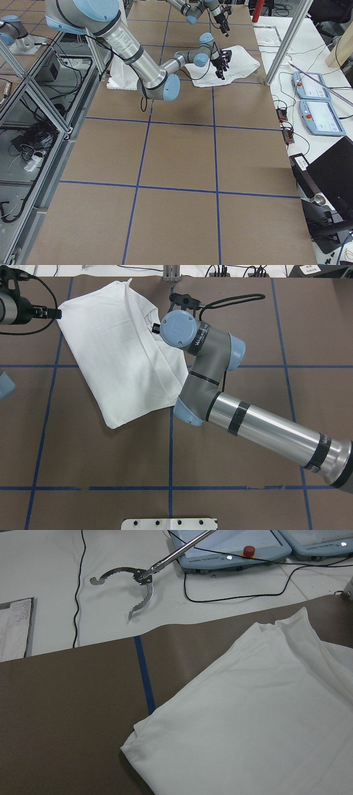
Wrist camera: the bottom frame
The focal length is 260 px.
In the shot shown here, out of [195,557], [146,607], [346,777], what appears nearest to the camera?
[346,777]

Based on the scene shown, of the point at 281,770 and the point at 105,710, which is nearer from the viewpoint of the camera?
the point at 281,770

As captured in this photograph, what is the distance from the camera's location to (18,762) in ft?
0.971

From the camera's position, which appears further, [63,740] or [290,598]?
[290,598]

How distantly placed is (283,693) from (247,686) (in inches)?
1.80

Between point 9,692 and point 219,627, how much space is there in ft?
1.055

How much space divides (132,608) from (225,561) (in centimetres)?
26.7

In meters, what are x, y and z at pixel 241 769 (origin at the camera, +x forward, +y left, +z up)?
(0.284, -0.071, -0.116)

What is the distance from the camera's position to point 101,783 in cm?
28.0

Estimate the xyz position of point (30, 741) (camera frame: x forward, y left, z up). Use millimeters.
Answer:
(311, 178, -94)

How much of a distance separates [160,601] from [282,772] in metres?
0.456

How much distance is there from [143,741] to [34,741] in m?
0.134

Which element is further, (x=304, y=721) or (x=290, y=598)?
(x=290, y=598)

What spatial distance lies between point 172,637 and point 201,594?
266 mm

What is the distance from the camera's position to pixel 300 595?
0.616 metres

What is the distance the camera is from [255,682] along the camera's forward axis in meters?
0.351

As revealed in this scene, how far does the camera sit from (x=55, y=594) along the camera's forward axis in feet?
2.110

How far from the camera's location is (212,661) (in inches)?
14.76

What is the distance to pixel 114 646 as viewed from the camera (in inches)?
15.64

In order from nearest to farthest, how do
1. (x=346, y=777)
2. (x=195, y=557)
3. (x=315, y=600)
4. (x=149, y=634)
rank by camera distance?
(x=346, y=777)
(x=149, y=634)
(x=315, y=600)
(x=195, y=557)

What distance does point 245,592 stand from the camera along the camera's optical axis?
2.056 feet

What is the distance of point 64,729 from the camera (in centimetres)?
31.9

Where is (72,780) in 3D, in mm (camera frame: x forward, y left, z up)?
(283, 115, -128)
